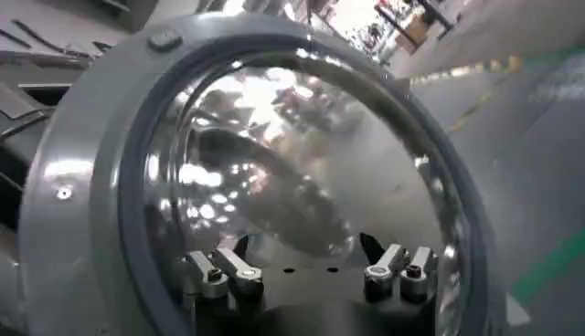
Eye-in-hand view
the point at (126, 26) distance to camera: 4.532 metres
